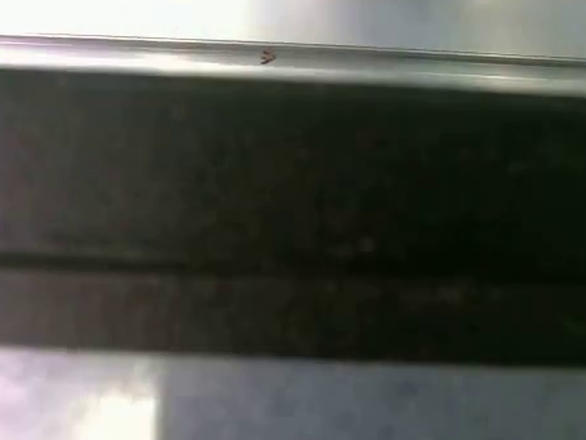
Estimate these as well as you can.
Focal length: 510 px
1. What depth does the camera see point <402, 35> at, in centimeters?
20.4 centimeters
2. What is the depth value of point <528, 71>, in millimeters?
203 millimeters
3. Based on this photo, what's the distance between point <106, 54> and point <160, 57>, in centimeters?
2.1 centimeters
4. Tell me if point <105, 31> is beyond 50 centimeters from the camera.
no
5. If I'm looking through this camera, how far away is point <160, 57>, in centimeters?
20.7 centimeters
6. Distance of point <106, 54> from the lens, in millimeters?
206 millimeters
